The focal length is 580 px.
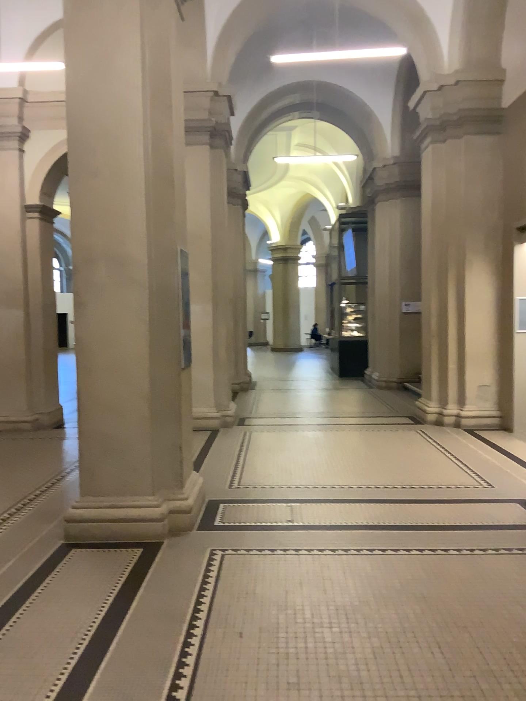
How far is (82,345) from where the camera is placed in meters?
4.14

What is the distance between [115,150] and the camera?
4.09m

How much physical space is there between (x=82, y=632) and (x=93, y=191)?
2776mm

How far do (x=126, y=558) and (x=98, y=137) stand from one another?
9.37 feet

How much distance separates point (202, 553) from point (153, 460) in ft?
2.54

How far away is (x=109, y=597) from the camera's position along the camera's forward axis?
10.4 ft

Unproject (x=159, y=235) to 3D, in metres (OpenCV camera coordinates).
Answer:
(-0.75, -0.78, 4.25)

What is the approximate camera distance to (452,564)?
11.8 ft

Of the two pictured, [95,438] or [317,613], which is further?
[95,438]

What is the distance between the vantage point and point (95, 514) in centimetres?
406

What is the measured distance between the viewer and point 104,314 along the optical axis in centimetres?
411

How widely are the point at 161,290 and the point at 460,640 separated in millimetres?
2881

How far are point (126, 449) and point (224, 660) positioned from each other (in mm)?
1875

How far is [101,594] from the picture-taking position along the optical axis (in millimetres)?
3217

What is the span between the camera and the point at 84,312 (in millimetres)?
4125

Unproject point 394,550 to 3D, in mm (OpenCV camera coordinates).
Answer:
(872, 1365, 3828)

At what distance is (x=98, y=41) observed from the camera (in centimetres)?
404

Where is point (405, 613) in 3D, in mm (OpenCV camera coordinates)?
(739, 1392, 2996)

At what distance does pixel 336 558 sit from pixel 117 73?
3599 mm
